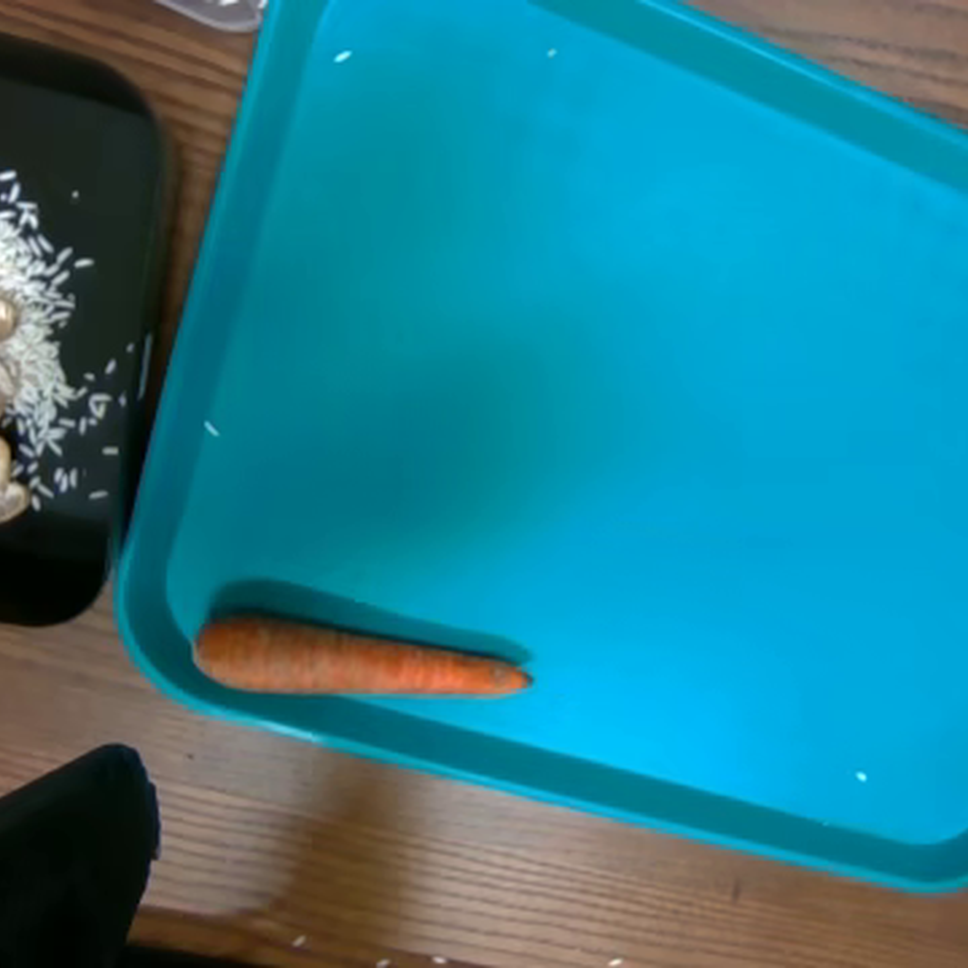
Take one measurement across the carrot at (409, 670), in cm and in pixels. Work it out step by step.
True span: about 12.8 cm
Endpoints: (196, 647), (528, 684)
Span in the image = sqrt((528 - 196)^2 + (684 - 647)^2) = 334 px
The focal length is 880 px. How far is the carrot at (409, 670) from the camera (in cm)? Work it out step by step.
Depth = focal length * true span / span in the image = 880 * 12.8 / 334 = 33.7 cm
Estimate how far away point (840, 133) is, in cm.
32.0
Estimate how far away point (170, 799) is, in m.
0.365
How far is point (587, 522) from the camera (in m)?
0.351
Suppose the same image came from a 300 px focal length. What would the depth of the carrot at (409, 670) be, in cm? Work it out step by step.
Depth = focal length * true span / span in the image = 300 * 12.8 / 334 = 11.5 cm
